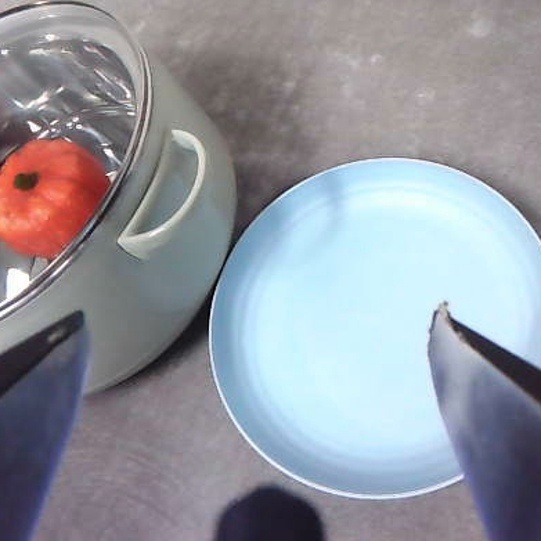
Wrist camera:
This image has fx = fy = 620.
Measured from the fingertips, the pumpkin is 286 millimetres away.
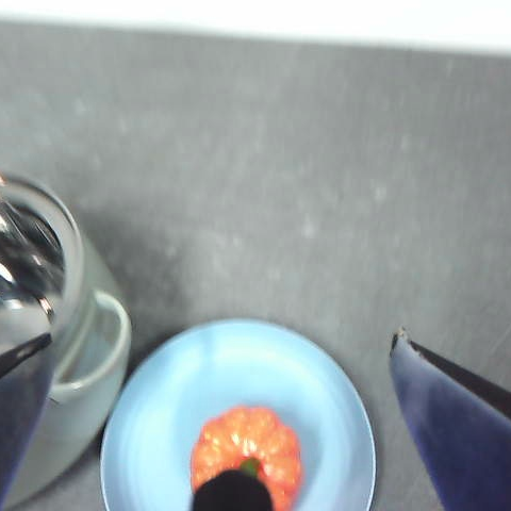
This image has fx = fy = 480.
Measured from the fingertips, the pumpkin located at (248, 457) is 211 millimetres away.
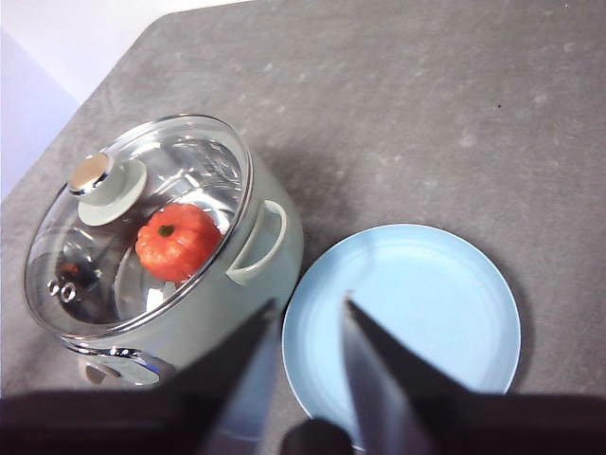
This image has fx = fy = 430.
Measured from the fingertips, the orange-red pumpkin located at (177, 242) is 291 millimetres away.
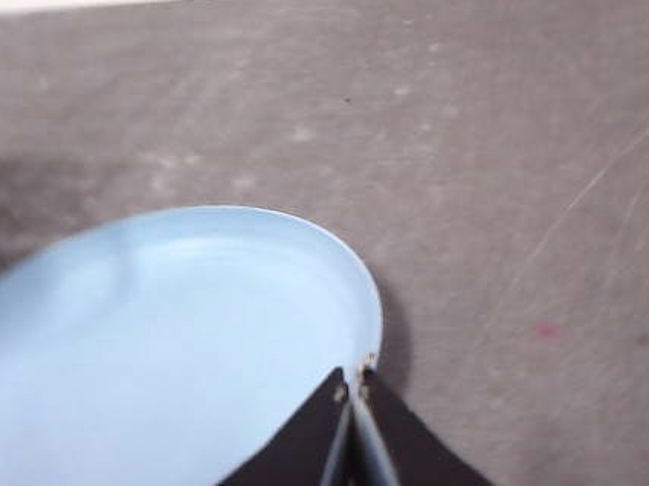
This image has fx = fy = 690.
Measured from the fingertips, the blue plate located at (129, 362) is 204 millimetres away.
